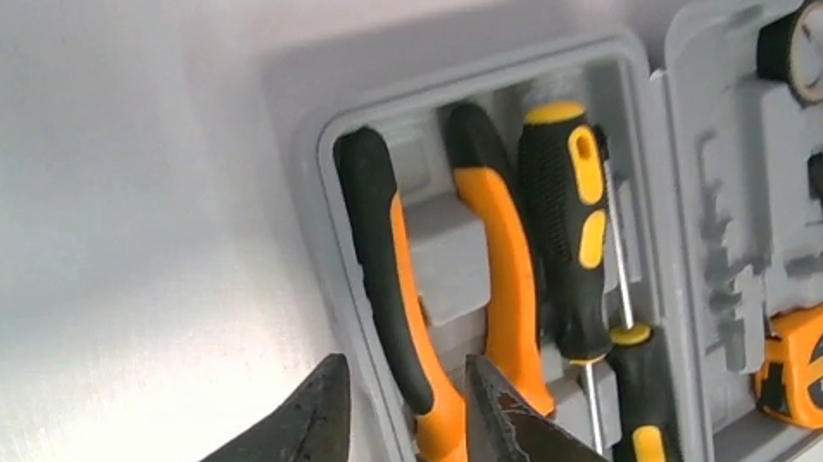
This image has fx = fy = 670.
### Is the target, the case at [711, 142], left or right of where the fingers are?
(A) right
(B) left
(A)

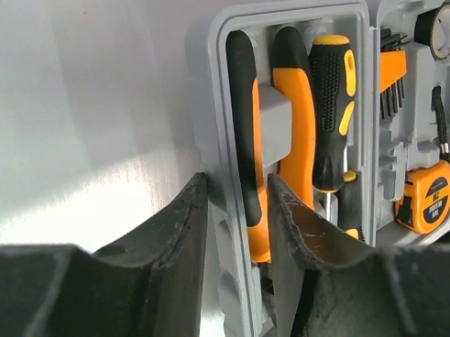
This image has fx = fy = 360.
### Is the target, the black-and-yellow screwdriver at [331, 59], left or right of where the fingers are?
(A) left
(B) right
(B)

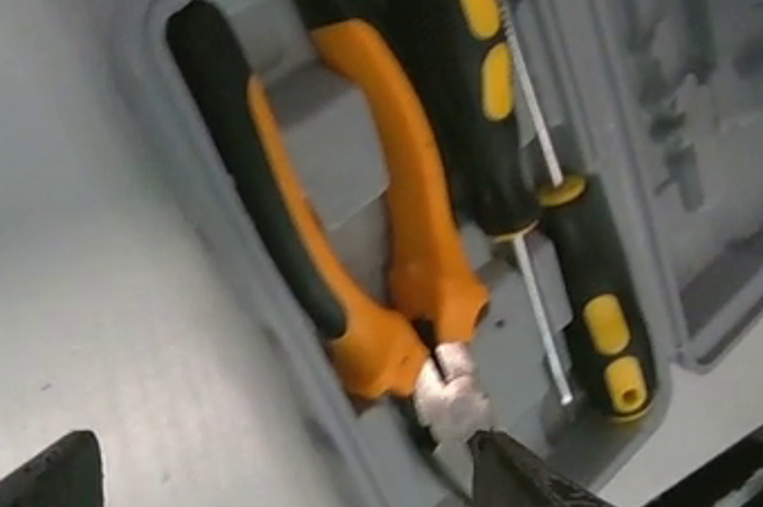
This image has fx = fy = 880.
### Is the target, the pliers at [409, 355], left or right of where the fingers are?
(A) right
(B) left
(A)

